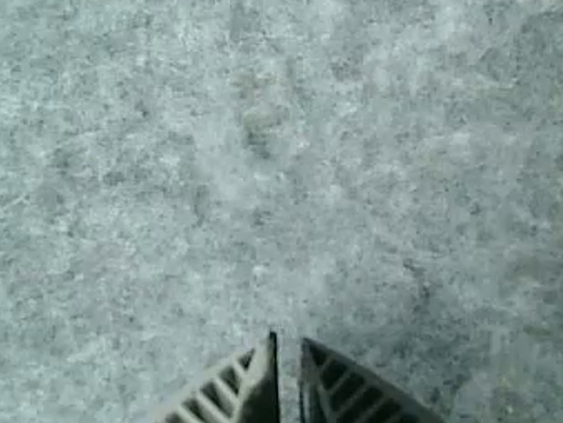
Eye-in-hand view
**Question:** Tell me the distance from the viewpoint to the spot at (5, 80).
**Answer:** I'd estimate 20.4cm.

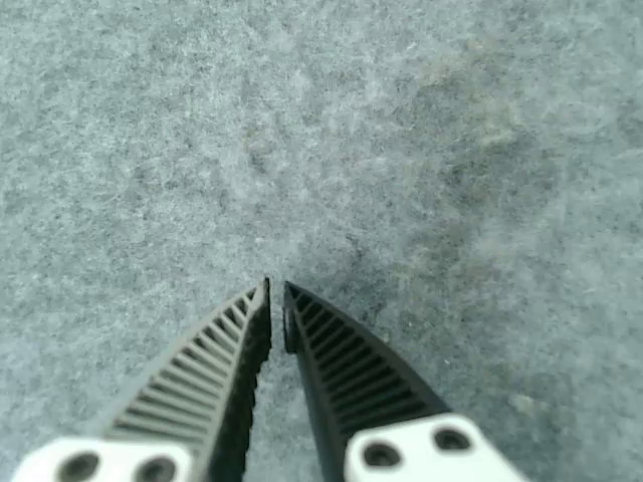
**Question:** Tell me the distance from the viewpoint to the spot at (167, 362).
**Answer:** I'd estimate 9.6cm.

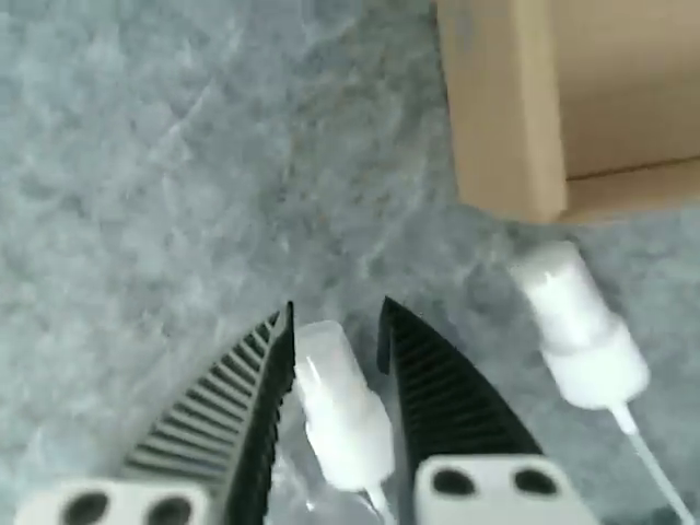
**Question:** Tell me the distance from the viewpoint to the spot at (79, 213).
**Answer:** I'd estimate 13.3cm.

